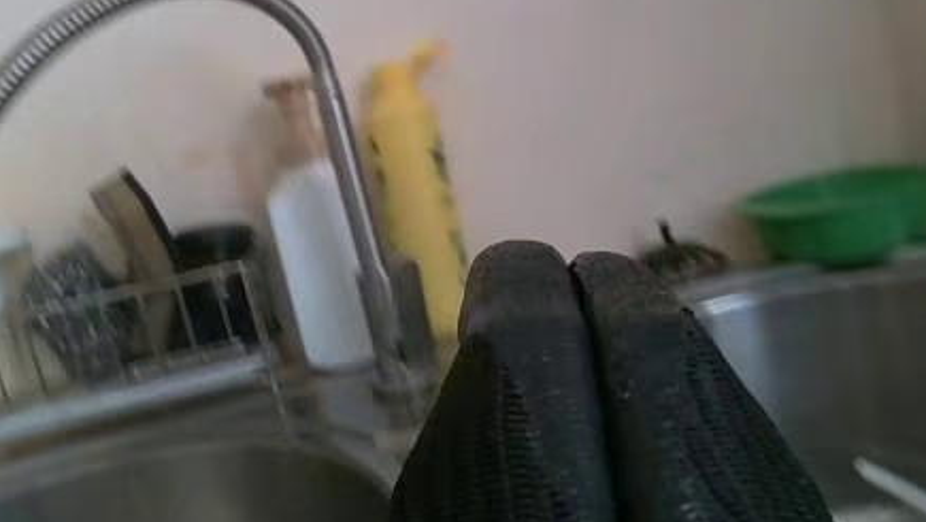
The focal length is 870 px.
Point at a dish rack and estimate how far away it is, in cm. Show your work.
Position in the image: (28, 371)
Edge pixels: (89, 294), (111, 418)
Size in pixels = √((111 − 89)² + (418 − 294)²) = 126 px
Real size ≈ 7.1 cm
Distance from the camera = focal length × real size ÷ size in pixels = 870 × 7.1 ÷ 126 = 49.0 cm
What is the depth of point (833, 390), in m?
0.52
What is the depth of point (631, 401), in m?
0.07
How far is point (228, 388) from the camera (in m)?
0.51
